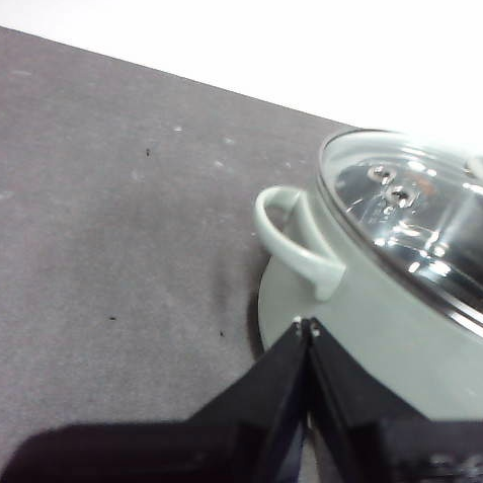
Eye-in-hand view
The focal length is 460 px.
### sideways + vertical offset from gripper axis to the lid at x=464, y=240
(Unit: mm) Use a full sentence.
The sideways and vertical offset from the gripper's axis to the lid at x=464, y=240 is 129 millimeters to the right and 60 millimeters down.

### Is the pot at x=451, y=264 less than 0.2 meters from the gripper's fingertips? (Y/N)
N

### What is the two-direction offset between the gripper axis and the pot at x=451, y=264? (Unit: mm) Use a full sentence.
To center the pot at x=451, y=264 on the tool axis, the gripper moves 120 millimeters to the right and 80 millimeters down.

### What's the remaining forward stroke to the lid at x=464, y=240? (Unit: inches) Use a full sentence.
The fingertips would come level with the lid at x=464, y=240 after a forward move of 9 inches.

